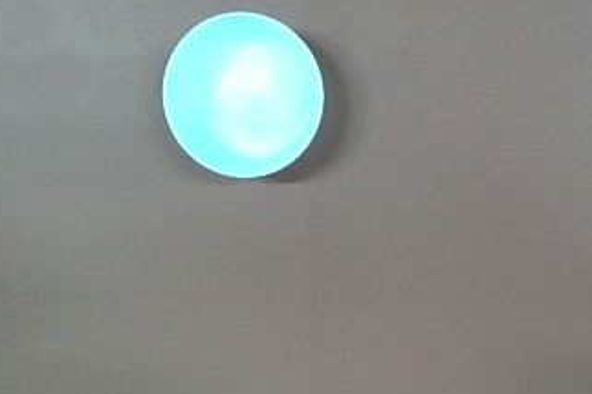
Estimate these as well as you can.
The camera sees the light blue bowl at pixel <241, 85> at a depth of 55.2 centimeters.
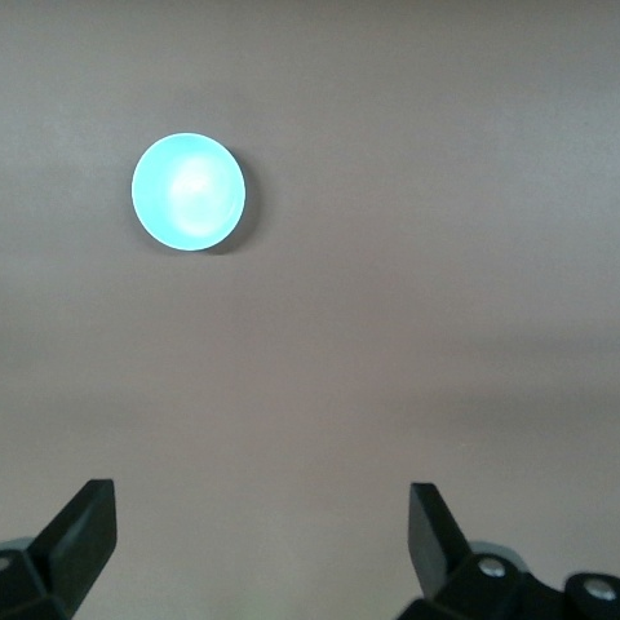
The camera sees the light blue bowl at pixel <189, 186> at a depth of 55.2 centimeters.
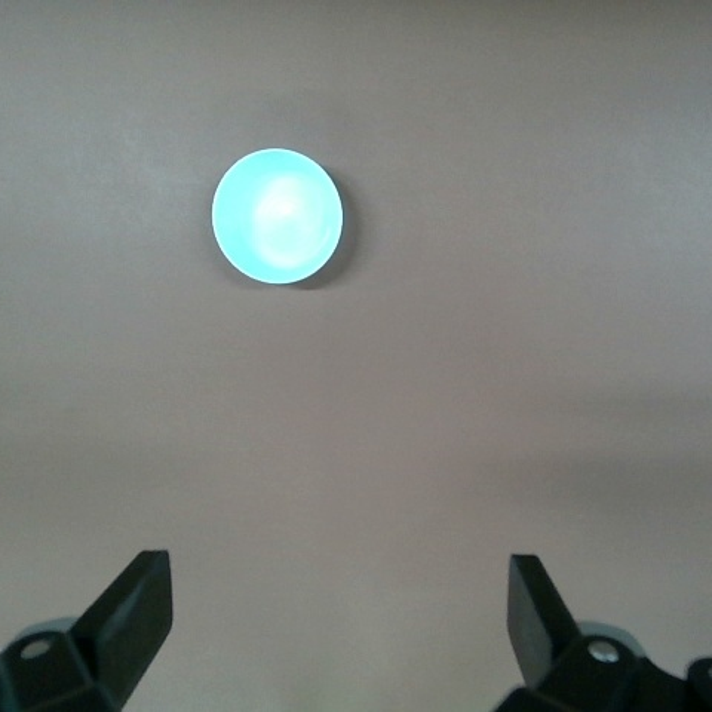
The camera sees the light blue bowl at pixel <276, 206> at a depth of 55.2 centimeters.
